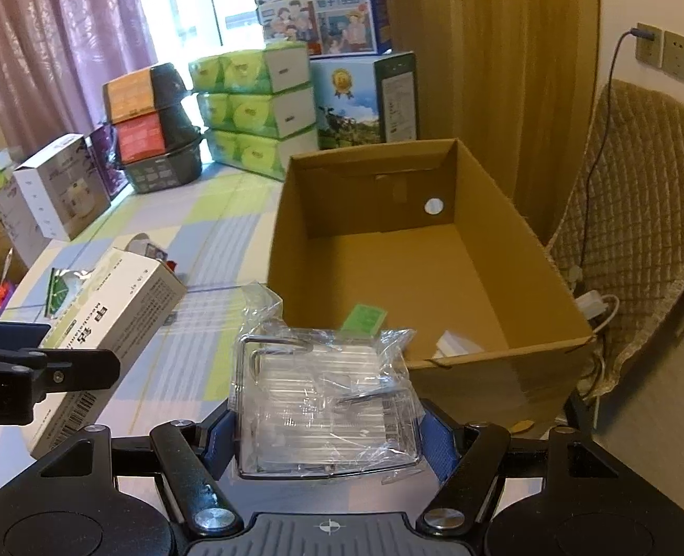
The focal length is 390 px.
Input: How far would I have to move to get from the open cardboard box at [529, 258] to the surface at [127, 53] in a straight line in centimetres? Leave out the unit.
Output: 172.8
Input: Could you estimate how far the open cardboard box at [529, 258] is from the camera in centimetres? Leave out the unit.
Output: 29.9
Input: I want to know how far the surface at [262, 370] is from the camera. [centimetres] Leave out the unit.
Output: 13.0
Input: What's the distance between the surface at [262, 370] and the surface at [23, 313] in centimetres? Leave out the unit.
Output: 64.2
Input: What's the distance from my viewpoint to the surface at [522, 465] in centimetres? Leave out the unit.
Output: 7.7
